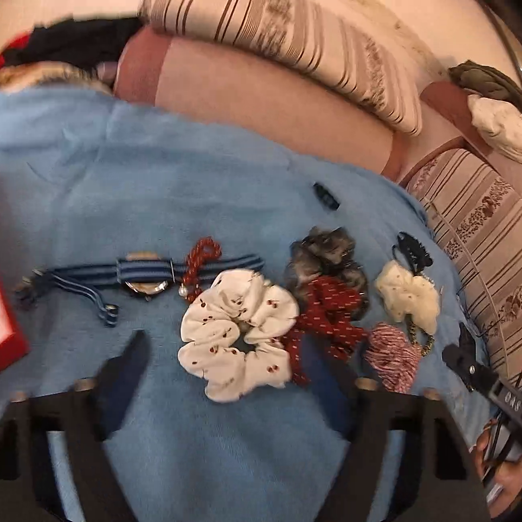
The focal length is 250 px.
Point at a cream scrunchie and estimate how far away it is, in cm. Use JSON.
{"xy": [240, 298], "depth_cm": 16.7}
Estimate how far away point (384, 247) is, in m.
0.362
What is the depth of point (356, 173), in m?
0.537
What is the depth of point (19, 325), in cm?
12.5
